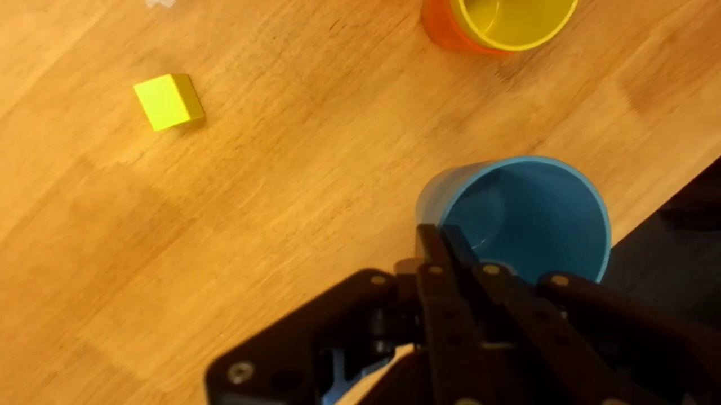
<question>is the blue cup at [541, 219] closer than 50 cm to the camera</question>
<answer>yes</answer>
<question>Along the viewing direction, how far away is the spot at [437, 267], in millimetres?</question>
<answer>129 mm</answer>
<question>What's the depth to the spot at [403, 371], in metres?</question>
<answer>0.089 m</answer>
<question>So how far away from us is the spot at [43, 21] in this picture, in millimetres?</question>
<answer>299 mm</answer>
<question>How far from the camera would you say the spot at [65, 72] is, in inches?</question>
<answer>12.2 in</answer>
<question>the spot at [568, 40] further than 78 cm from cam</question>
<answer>no</answer>
